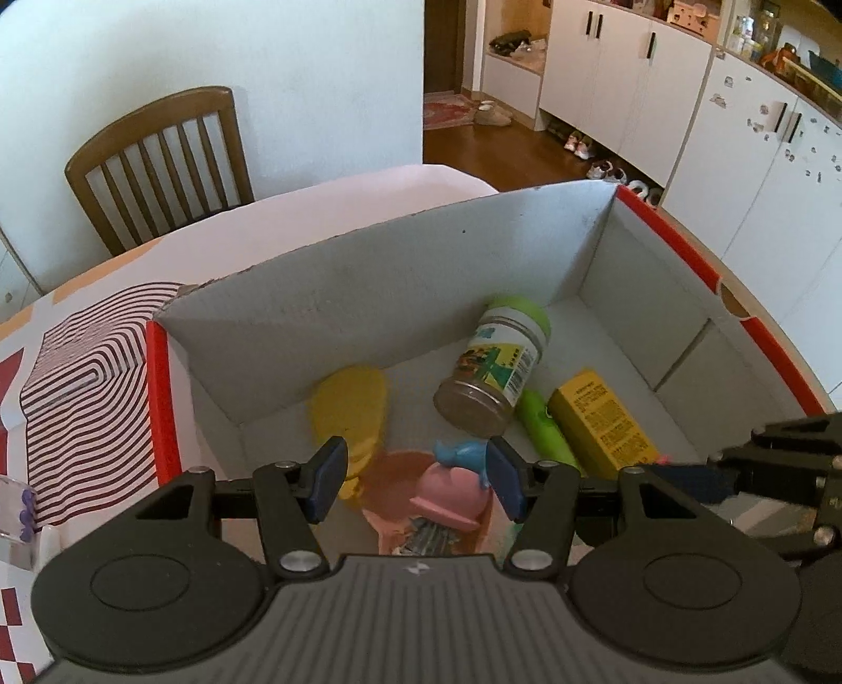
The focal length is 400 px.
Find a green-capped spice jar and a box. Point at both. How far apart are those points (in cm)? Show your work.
Green-capped spice jar: pixel (478, 400), depth ≈ 20.3 cm
Box: pixel (606, 440), depth ≈ 19.9 cm
Difference across the image ≈ 7.8 cm
Depth difference = 20.3 − 19.9 = 0.4 cm
Total distance = √(difference across the image² + depth difference²) = √(7.8² + 0.4²) = 7.8 cm
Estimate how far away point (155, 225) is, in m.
0.864
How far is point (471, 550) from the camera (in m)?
0.178
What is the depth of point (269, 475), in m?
0.094
